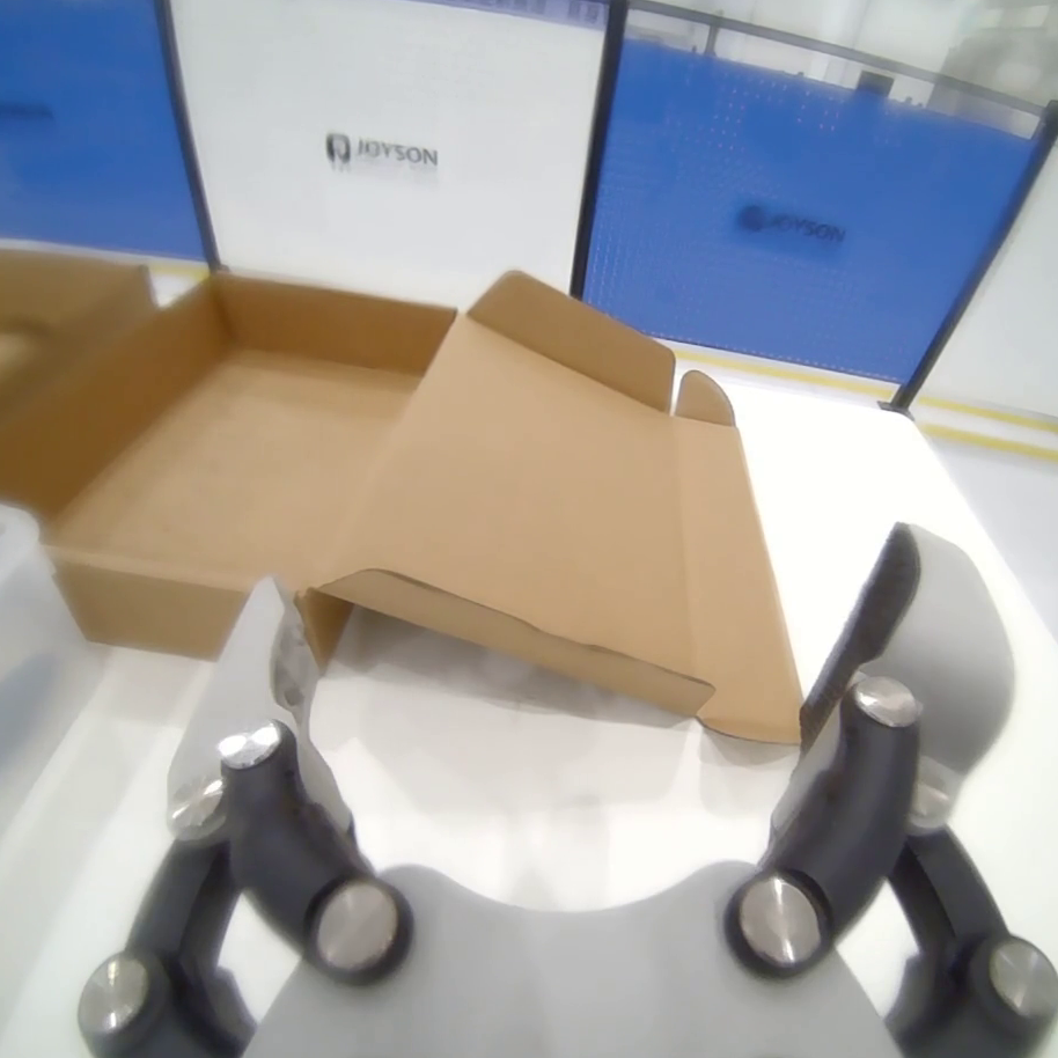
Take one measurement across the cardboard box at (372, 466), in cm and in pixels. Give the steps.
True size: about 48.9 cm
Opposite edges: (12, 413), (758, 524)
Apparent size = sqrt((758 - 12)^2 + (524 - 413)^2) = 754 px
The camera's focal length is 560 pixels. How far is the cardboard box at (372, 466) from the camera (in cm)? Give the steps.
Depth = focal length * true size / apparent size = 560 * 48.9 / 754 = 36.3 cm
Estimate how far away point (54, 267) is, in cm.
43.9
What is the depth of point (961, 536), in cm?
46.6
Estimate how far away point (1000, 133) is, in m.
1.805
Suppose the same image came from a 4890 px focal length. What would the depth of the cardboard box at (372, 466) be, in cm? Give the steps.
Depth = focal length * true size / apparent size = 4890 * 48.9 / 754 = 317.1 cm
